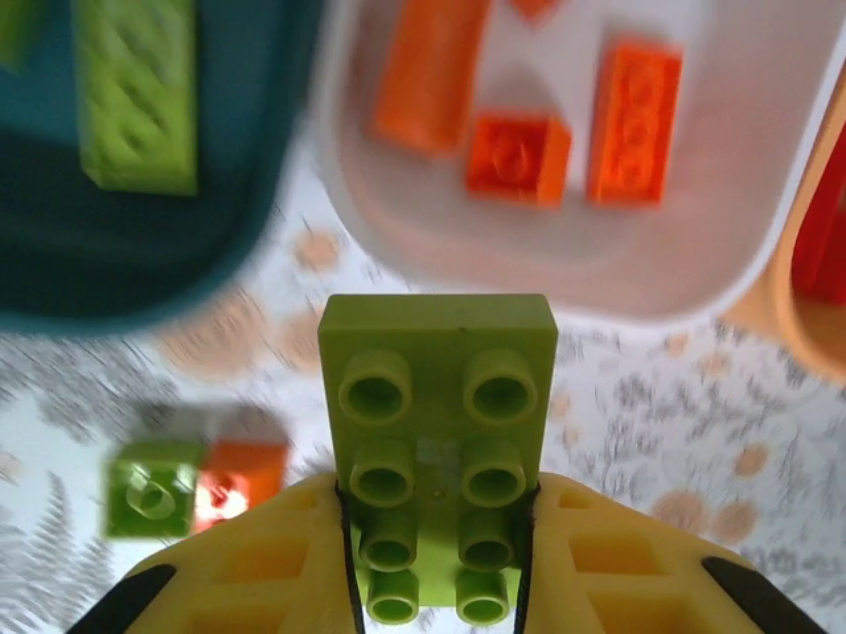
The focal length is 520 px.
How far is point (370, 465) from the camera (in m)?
0.076
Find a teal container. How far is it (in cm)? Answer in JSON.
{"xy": [95, 260], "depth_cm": 17.8}
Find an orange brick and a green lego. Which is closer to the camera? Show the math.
Orange brick: at (641, 73), depth ≈ 21.1 cm
Green lego: at (439, 379), depth ≈ 7.4 cm
Compare the depths: 7.4 < 21.1
Closer to the camera: green lego
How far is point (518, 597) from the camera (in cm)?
7.6
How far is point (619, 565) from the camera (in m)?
0.069
